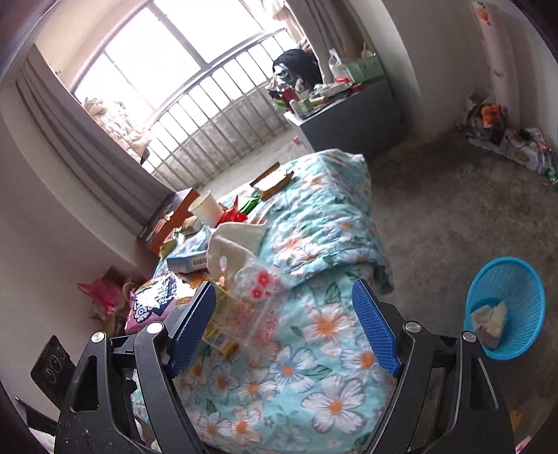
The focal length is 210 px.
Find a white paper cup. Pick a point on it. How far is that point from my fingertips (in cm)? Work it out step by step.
Where the fingertips would meet: pixel (286, 289), depth: about 12.9 cm
White paper cup: pixel (204, 207), depth: about 46.1 cm
Forward = object depth - fingertip depth = 46.1 - 12.9 = 33.2 cm
Right of the fingertips: about -18.4 cm
Down from the fingertips: about -8.8 cm
Total distance = sqrt(forward^2 + right^2 + down^2) = sqrt(33.2^2 + (-18.4)^2 + (-8.8)^2) = 39.0 cm
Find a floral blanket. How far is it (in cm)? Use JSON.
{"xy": [316, 393], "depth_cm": 18.2}
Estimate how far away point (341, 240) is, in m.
0.30
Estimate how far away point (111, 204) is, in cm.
115.3
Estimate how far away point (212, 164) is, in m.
2.30
